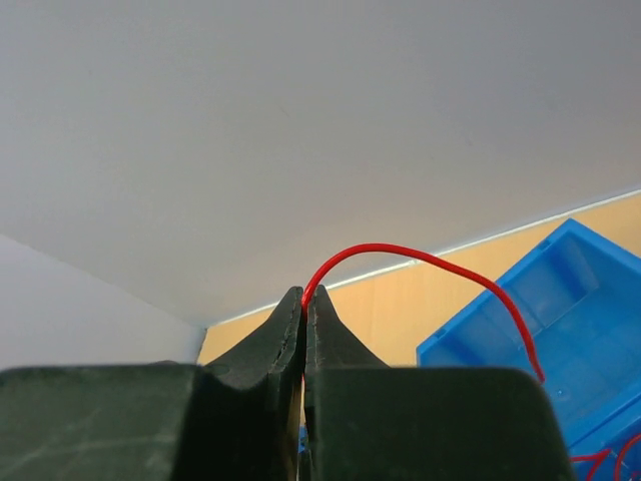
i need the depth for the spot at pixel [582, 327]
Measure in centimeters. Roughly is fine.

42 centimeters

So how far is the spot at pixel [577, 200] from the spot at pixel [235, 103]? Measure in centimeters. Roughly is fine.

43 centimeters

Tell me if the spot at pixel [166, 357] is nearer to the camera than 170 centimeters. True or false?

True

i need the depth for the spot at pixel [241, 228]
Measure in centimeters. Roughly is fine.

65 centimeters

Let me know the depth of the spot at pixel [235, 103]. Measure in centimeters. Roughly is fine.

45 centimeters

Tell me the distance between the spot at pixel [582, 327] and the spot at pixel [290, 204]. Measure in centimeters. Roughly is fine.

39 centimeters

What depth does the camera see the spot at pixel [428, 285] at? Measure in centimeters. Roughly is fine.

60 centimeters

